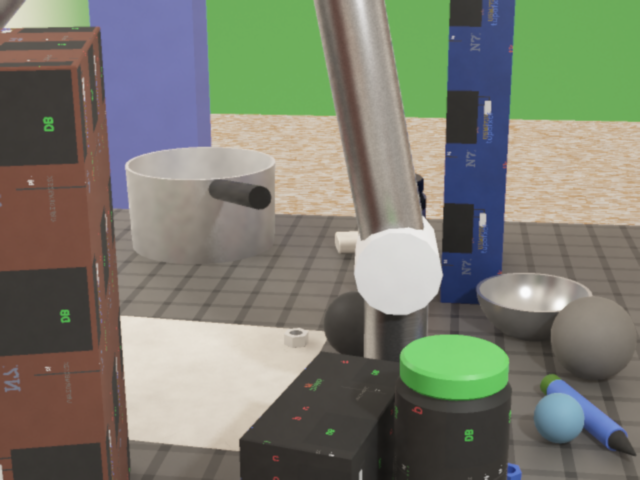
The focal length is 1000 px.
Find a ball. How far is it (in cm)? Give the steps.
Position in the image: (559, 418)
Edges: (534, 418), (583, 418)
Size in pixels = 583 − 534 = 49 px
Physical size ≈ 3.3 cm
Distance = focal length × physical size / size in pixels = 1000 × 3.3 / 49 = 67.3 cm
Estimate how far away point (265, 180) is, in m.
1.11
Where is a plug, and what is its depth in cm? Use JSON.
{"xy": [346, 242], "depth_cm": 111.6}
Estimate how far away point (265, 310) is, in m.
0.96
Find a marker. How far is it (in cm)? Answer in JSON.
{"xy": [592, 417], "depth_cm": 71.3}
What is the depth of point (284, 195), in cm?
376.5
